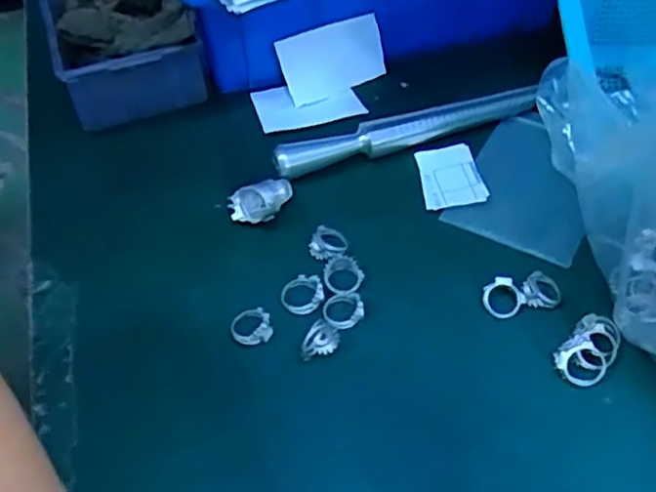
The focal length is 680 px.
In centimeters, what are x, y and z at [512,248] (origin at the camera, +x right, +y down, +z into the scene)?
(10.7, 0.1, 39.3)

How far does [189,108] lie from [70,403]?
0.224 metres

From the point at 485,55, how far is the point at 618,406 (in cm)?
27.5

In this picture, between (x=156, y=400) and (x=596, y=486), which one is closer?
(x=596, y=486)

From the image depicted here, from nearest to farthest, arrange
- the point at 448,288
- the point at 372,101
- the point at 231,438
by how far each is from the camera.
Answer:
1. the point at 231,438
2. the point at 448,288
3. the point at 372,101

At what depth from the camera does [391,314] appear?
369mm

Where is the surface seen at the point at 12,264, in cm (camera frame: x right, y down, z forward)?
(-61.9, 3.5, 133.0)

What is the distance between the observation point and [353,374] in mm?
347

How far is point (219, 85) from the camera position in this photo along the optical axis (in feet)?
1.565

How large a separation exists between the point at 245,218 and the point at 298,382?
0.362ft

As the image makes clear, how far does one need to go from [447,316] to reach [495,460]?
0.081 meters

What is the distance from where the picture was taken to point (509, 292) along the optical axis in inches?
14.51

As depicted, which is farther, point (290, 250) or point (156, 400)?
point (290, 250)

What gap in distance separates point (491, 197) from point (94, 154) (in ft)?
0.868

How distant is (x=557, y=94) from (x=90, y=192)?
29.5cm

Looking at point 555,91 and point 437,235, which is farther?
point 437,235

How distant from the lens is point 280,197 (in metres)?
0.413

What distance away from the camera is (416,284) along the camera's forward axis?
38.2 cm

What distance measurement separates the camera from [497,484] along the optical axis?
1.015 feet

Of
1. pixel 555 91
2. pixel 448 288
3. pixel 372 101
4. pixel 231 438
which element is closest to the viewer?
pixel 555 91

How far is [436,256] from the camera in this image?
39.4cm

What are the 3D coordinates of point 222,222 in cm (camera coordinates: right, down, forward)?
(-6.5, -1.5, 41.5)

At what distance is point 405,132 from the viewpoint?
439mm
